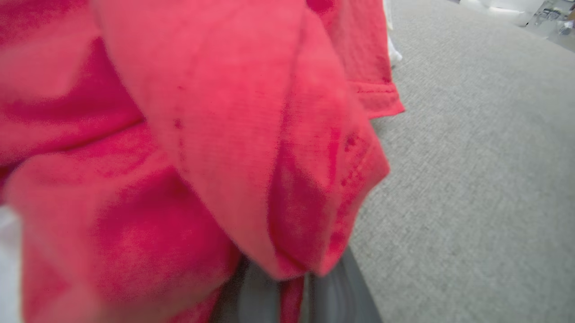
If I'm looking through this camera, how far away is point (475, 106) in centimeters? Return JSON.
Answer:
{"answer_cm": 15.5}
Report the depth value at point (521, 139). (in centimeters) Return JSON.
Answer:
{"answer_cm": 13.9}
How far off is point (382, 98) from whoever took this picture in centimeters? Return JSON.
Answer:
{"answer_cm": 10.6}
I need to know which of point (436, 40) and point (426, 109) is farther from the camera. Return JSON.
Answer:
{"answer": "point (436, 40)"}
depth from camera for point (466, 59)
(in centimeters) Return JSON.
Answer:
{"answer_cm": 20.4}
Work out how far point (516, 181) is from the camera's viewpoint. (in centimeters) Return JSON.
Answer:
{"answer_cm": 11.8}
